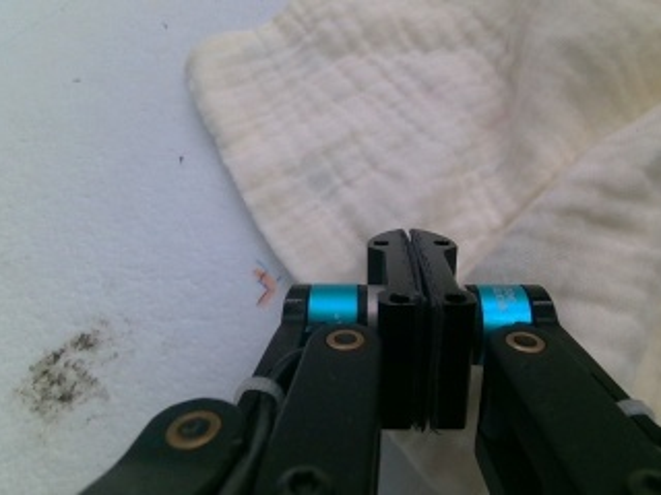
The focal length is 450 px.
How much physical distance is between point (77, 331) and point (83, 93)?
0.297ft

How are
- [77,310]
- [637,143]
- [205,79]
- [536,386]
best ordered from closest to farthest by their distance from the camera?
[536,386] < [637,143] < [77,310] < [205,79]

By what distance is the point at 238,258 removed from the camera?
132 millimetres

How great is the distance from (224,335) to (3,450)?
0.059 metres

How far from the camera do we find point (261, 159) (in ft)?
0.480

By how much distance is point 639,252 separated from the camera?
0.306 ft

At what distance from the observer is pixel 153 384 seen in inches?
4.69

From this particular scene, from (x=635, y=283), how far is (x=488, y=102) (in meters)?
0.080

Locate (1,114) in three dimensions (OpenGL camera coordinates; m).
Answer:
(-0.117, 0.048, -0.168)

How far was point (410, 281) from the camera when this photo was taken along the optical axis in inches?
3.26

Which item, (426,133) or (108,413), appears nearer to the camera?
(108,413)

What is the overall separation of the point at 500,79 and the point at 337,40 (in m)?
0.061

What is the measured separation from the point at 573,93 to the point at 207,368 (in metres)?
0.125

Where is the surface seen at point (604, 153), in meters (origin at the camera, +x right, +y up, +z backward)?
(0.067, 0.023, -0.105)

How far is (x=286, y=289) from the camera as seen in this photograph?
0.126 metres

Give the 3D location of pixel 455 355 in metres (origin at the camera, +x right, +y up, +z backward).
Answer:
(0.022, -0.019, -0.076)

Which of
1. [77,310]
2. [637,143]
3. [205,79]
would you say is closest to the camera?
[637,143]

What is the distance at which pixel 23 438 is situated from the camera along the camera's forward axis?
0.385 feet

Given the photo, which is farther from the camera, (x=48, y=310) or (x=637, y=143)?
(x=48, y=310)

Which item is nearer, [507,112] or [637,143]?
[637,143]

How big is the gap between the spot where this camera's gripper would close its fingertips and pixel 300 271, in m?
0.030

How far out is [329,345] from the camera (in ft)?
0.231

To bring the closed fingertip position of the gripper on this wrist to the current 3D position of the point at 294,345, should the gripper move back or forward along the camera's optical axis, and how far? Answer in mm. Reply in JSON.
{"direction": "back", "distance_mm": 34}

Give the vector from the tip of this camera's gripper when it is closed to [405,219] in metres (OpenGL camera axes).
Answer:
(0.003, 0.015, -0.010)

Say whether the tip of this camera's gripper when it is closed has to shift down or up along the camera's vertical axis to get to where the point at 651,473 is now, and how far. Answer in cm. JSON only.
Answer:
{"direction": "down", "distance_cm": 1.7}

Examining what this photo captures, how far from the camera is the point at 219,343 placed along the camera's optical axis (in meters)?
0.122

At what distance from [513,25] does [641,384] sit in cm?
12.8
